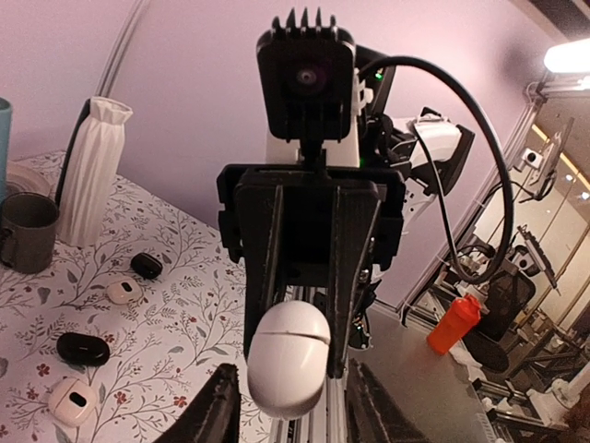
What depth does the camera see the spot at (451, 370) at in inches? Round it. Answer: The picture puts the spot at (451, 370) at a depth of 27 in.
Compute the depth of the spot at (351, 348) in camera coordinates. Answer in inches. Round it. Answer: From the viewpoint of this photo, the spot at (351, 348) is 23 in away.
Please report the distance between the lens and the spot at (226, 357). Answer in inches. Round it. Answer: The spot at (226, 357) lies at roughly 17 in from the camera.
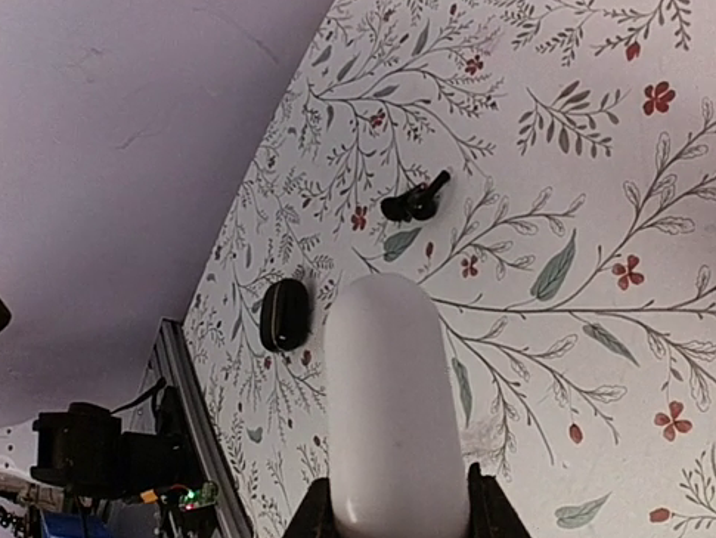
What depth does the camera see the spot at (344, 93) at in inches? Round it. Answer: The picture puts the spot at (344, 93) at a depth of 16 in.
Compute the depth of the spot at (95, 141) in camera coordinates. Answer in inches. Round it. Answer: From the viewpoint of this photo, the spot at (95, 141) is 20 in away.
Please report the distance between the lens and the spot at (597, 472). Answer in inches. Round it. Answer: The spot at (597, 472) lies at roughly 7 in from the camera.
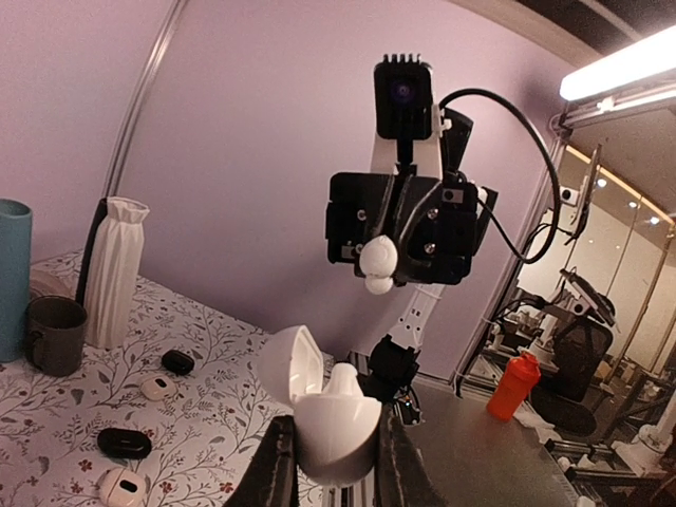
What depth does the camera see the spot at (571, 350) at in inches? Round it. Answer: The picture puts the spot at (571, 350) at a depth of 77 in.
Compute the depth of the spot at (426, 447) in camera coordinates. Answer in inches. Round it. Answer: From the viewpoint of this photo, the spot at (426, 447) is 23 in away.
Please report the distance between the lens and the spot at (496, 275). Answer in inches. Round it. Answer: The spot at (496, 275) lies at roughly 32 in from the camera.
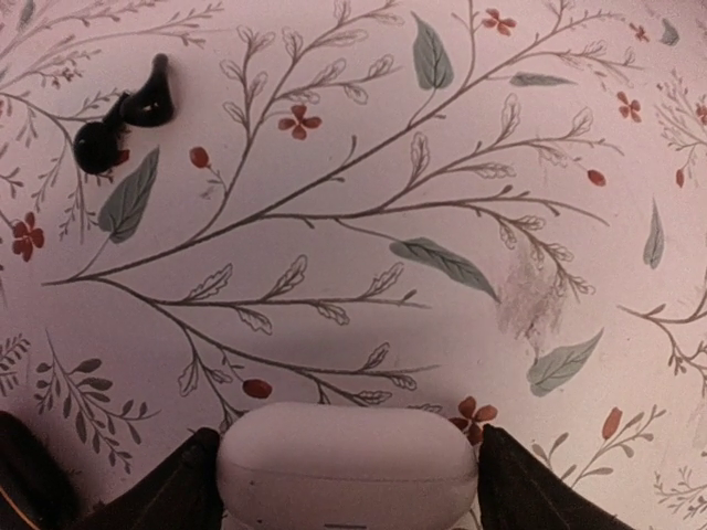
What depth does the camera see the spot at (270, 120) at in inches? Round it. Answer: The picture puts the spot at (270, 120) at a depth of 4 in.
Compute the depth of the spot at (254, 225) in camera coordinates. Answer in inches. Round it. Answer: From the viewpoint of this photo, the spot at (254, 225) is 4 in away.
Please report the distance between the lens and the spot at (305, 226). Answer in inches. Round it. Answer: The spot at (305, 226) lies at roughly 4 in from the camera.
